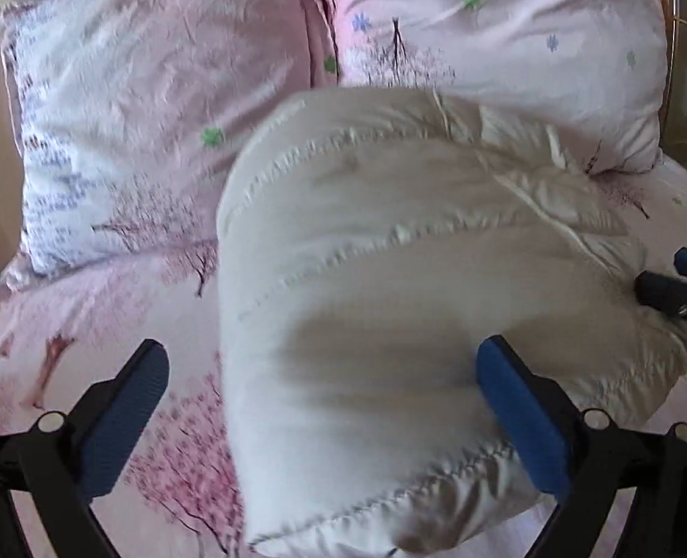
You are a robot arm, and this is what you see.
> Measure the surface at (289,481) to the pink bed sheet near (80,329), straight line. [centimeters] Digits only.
34.2
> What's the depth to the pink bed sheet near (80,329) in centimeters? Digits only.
33.0
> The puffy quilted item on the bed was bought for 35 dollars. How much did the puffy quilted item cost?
35 dollars
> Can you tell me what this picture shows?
A puffy, cream-coloured quilted item lies on a bed with tree-patterned bedding and pillows, with blue-padded black gripper fingers reaching in from the edges.
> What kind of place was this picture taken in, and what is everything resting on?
It looks like a bed, covered with pale pink bedding printed with trees.
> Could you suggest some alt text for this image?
Robot gripper fingers near a cream quilted item on a bed with floral pink bedding.
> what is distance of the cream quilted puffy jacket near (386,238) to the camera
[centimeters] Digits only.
16.0
